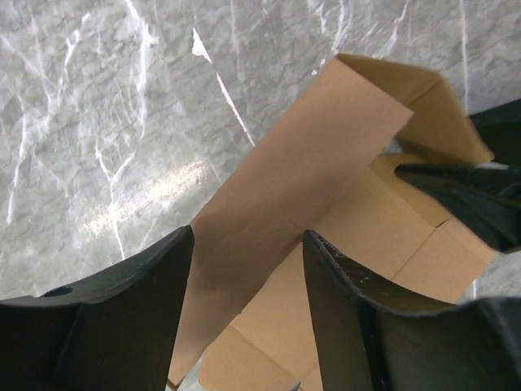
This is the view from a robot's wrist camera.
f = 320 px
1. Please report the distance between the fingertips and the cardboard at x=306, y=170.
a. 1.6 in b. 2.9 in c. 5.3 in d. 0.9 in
a
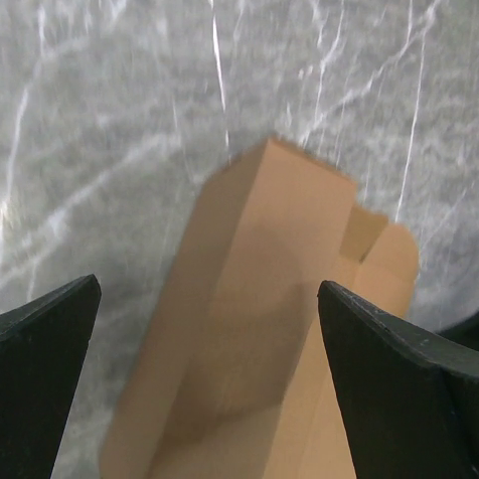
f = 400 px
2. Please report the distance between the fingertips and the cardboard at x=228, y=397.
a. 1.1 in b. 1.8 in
b
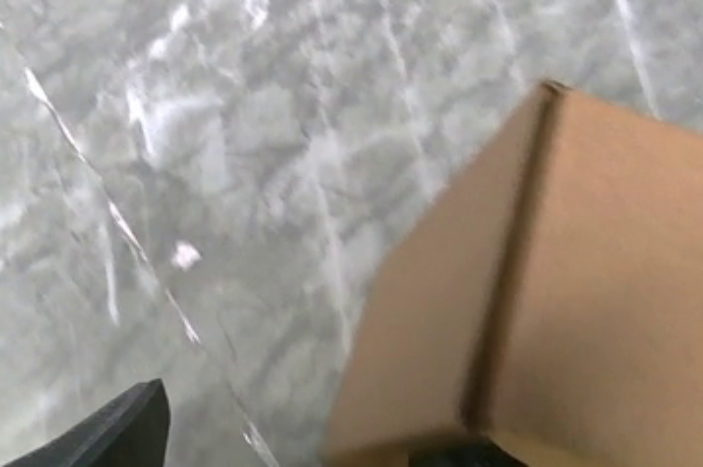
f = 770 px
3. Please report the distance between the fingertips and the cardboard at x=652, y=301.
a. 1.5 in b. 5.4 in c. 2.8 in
c
